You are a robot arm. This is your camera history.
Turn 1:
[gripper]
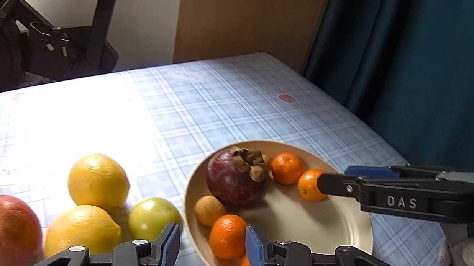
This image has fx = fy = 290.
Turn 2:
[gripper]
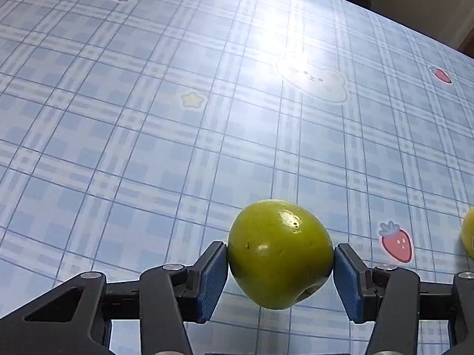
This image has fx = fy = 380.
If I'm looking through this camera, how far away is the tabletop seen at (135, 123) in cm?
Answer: About 22.2 centimeters
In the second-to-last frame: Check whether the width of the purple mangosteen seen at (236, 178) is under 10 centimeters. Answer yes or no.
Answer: Yes
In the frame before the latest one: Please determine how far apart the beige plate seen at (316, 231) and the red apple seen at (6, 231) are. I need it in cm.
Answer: About 28.5 centimeters
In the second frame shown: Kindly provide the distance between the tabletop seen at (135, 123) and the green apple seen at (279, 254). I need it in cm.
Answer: About 13.7 centimeters
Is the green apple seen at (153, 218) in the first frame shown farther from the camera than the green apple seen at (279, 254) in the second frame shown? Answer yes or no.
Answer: Yes
